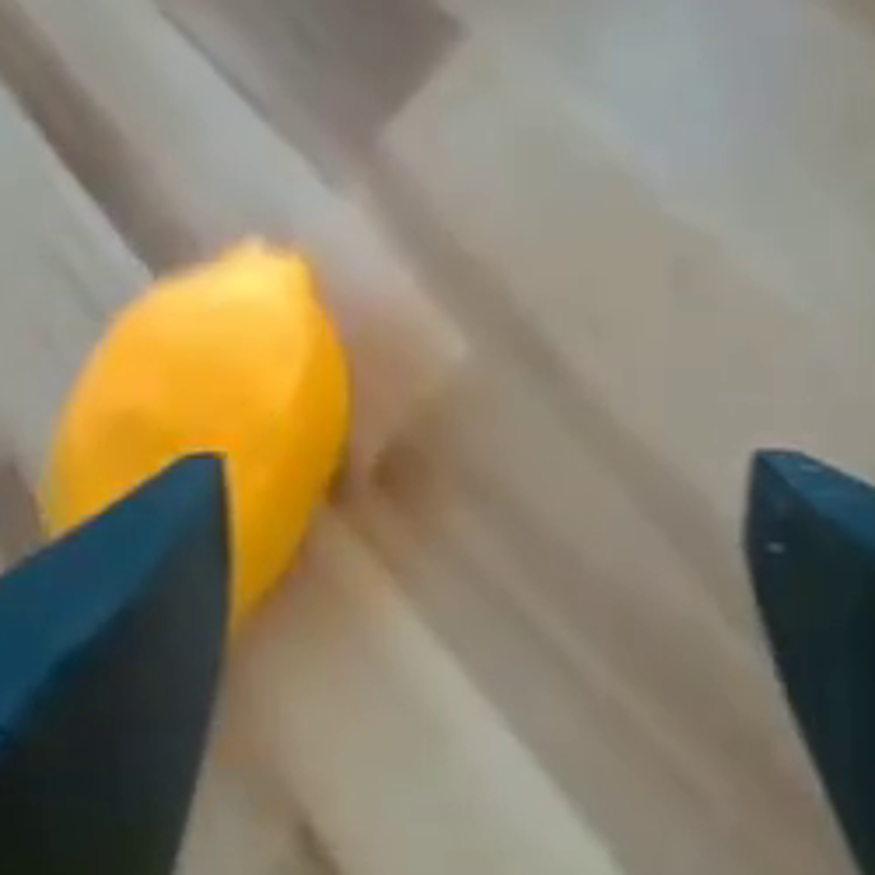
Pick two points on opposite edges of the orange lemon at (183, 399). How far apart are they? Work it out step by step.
Physical span ≈ 5.0 cm
Endpoints: (91, 348), (336, 483)
Apparent span = √((336 − 91)² + (483 − 348)²) = 280 px
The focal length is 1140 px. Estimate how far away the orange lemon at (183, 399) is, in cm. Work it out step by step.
Depth = focal length × physical span ÷ apparent span = 1140 × 5.0 ÷ 280 = 20.4 cm
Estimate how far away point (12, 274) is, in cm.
28.2
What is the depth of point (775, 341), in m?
0.192
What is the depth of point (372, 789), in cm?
21.2
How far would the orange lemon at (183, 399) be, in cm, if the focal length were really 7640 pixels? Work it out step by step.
Depth = focal length × physical span ÷ apparent span = 7640 × 5.0 ÷ 280 = 136.4 cm
